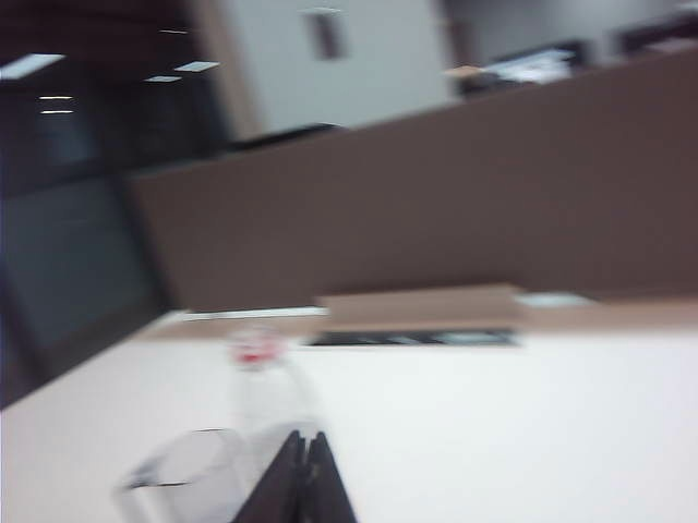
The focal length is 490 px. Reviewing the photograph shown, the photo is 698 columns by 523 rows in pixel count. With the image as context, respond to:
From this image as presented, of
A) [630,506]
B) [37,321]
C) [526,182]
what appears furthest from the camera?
[37,321]

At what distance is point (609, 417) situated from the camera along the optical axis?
1.718ft

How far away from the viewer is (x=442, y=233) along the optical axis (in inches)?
32.85

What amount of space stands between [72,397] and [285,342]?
1.313 feet

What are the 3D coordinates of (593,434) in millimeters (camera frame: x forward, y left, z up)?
(505, -242, -177)

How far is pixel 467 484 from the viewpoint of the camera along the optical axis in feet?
1.576

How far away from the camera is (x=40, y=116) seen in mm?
3473

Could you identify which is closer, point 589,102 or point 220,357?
point 589,102

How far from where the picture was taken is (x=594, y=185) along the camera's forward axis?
28.04 inches

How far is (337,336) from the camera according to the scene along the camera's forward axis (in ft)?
2.947

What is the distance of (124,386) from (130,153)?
3.418 meters

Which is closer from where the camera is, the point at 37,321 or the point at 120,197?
the point at 37,321

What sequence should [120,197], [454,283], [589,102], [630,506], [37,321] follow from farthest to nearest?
[120,197]
[37,321]
[454,283]
[589,102]
[630,506]

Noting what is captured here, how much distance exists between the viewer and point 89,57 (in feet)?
12.086

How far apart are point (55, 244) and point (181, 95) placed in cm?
159.4

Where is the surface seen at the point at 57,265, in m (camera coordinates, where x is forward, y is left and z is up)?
(3.468, 2.072, -0.038)

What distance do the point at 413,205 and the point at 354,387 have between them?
1.042 ft

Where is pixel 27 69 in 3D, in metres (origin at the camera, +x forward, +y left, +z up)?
(3.392, 2.239, 1.306)

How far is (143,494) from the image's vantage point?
1.923ft

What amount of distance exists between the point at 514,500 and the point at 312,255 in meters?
0.604

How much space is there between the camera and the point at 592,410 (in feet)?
1.776

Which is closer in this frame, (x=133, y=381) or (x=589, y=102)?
(x=589, y=102)

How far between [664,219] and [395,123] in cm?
41.3
